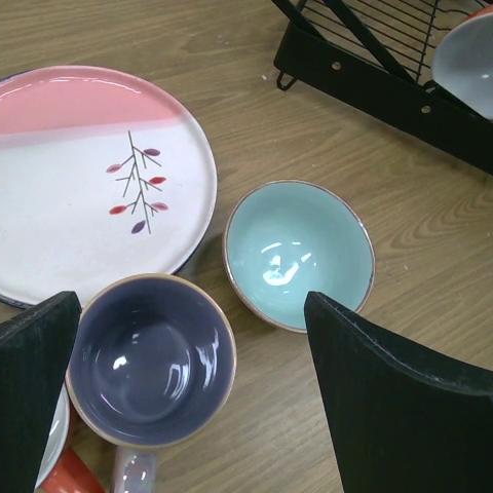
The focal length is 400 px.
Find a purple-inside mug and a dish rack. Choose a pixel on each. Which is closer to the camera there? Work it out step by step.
Purple-inside mug: pixel (169, 323), depth ≈ 26.1 cm
Dish rack: pixel (391, 79), depth ≈ 36.8 cm
Compare the depths: 26.1 < 36.8
Closer: purple-inside mug
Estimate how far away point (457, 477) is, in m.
0.064
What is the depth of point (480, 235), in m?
0.416
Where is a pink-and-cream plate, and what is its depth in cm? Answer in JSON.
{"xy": [69, 177], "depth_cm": 30.3}
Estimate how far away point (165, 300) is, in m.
0.235
